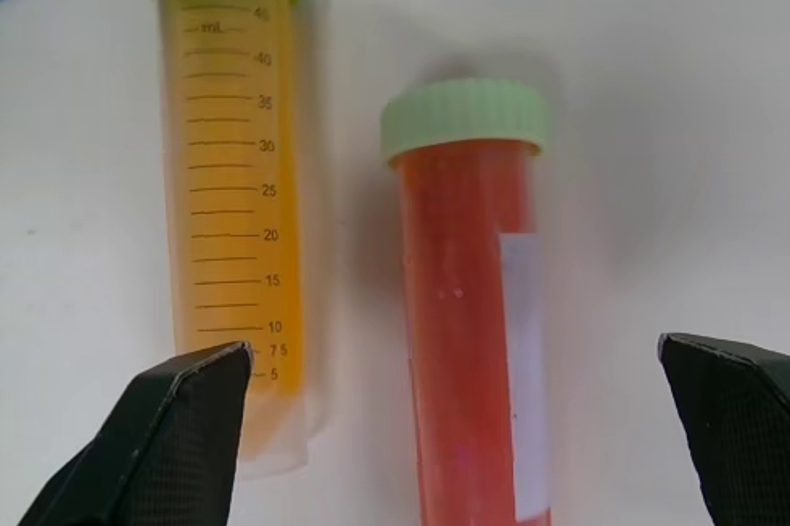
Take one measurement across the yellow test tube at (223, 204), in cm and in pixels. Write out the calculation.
True size ≈ 2.7 cm
Edges: (171, 209), (298, 197)
Size in pixels = √((298 - 171)² + (209 - 197)²) = 128 px
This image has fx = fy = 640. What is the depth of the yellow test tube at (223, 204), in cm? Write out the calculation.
Distance from the camera = focal length × true size / size in pixels = 640 × 2.7 / 128 = 13.5 cm
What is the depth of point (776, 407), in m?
0.073
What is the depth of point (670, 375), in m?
0.103
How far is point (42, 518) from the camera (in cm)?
6.0
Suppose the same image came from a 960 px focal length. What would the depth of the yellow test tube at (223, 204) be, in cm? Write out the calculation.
Distance from the camera = focal length × true size / size in pixels = 960 × 2.7 / 128 = 20.2 cm
